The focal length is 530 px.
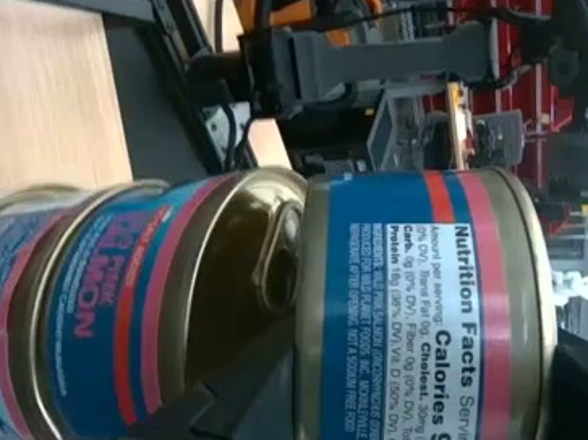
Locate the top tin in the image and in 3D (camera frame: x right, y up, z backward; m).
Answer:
[421, 345], at (0.020, -0.020, -0.080)

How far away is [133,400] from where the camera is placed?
0.112 meters

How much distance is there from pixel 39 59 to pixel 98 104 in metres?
0.038

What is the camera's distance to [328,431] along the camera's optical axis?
0.274 feet

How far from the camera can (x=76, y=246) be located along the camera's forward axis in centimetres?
12.9

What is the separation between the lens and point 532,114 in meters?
3.681

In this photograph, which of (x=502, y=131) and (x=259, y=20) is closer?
(x=259, y=20)

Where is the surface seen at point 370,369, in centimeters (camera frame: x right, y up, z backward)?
(1.2, -2.4, -8.2)

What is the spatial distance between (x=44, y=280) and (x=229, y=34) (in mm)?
615

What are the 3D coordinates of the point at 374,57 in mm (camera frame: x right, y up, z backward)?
(91, 178, -577)

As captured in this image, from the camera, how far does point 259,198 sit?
4.98 inches

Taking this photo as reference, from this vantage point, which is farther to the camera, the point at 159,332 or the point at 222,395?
the point at 159,332

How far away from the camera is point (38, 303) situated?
12.5 centimetres

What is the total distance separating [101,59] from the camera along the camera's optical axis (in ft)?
1.015

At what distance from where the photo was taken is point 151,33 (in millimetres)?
548

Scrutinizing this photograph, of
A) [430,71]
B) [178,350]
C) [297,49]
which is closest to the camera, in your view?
[178,350]

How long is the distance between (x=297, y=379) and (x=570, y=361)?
44 mm

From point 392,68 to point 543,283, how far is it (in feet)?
1.772
